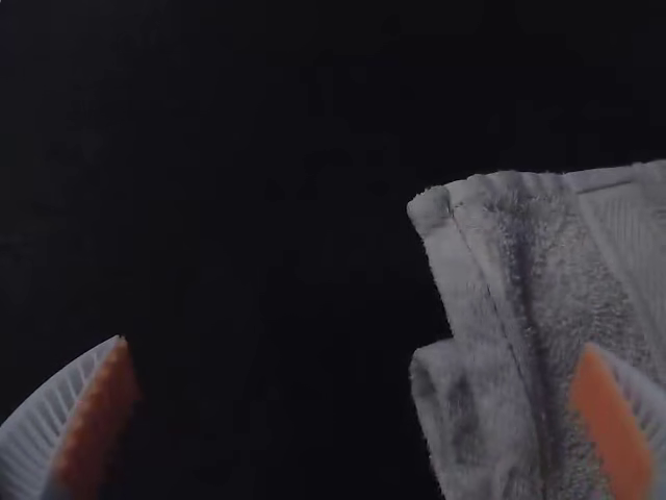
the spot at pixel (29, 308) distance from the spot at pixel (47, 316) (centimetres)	0.9
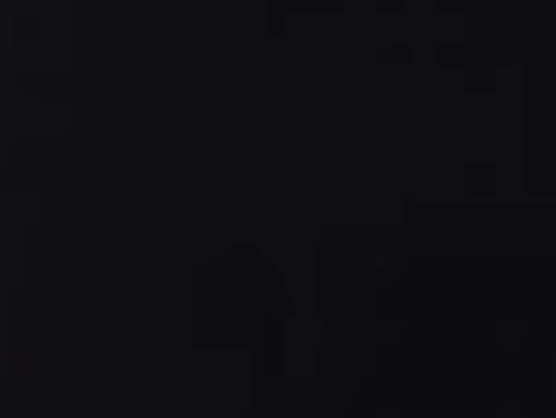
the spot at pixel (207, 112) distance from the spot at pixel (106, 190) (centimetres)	2.7
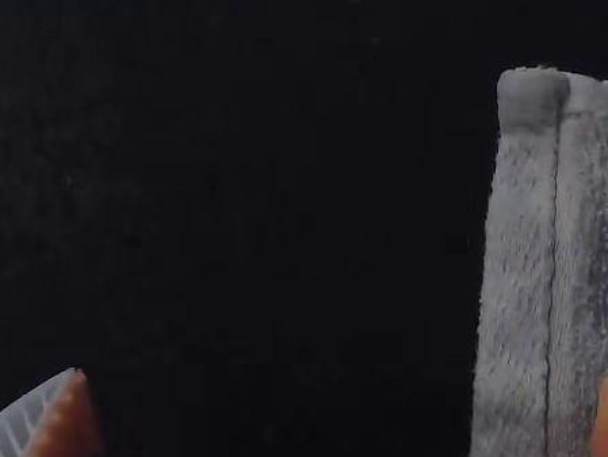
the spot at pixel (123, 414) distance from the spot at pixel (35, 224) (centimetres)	4.4
